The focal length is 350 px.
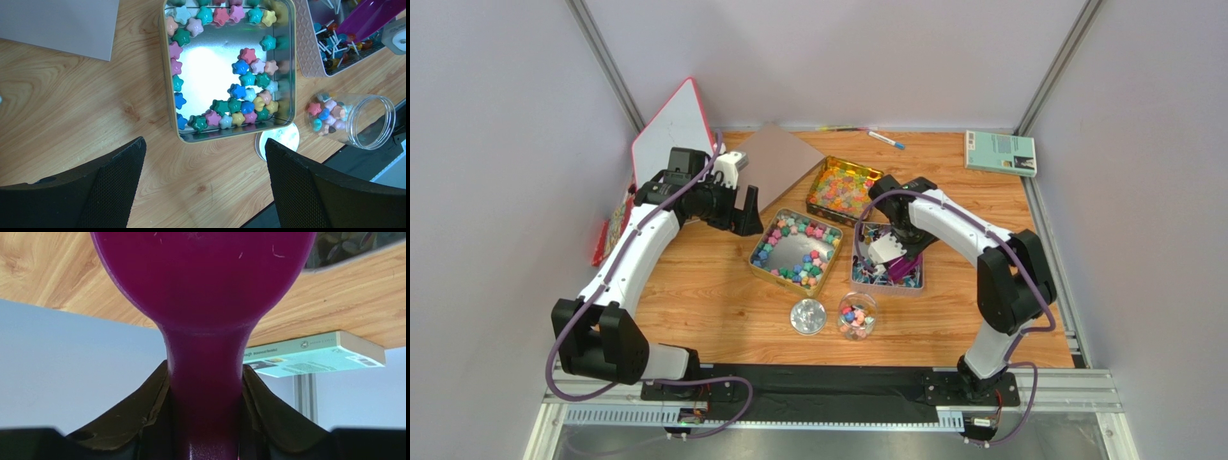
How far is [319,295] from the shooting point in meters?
0.330

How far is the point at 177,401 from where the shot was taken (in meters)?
0.107

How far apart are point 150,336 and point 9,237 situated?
0.963 ft

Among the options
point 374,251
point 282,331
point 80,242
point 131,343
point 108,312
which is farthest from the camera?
point 131,343

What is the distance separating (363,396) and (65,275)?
0.486m

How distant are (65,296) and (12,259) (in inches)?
3.23

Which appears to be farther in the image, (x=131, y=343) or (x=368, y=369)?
(x=368, y=369)

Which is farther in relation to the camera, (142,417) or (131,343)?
(131,343)

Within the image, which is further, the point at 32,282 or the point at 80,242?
the point at 32,282

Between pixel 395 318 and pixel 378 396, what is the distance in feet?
0.683

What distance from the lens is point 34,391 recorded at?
1.466ft

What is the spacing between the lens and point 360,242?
5.98 inches

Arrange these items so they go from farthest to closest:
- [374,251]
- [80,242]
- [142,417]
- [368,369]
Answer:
[368,369], [80,242], [374,251], [142,417]

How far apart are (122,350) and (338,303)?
0.302 metres

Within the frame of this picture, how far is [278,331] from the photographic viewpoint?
45.4 cm

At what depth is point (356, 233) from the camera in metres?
0.153

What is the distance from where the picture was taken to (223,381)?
105 mm

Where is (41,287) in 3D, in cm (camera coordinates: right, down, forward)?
(-15.8, -5.8, 34.1)

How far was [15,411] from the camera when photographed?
43.5 cm

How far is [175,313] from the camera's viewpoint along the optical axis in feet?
0.304

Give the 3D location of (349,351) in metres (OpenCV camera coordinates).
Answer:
(0.188, 0.007, 0.447)

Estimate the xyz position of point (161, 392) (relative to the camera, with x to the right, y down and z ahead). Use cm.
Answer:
(-1.2, 1.3, 10.2)

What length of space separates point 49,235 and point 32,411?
27.5cm
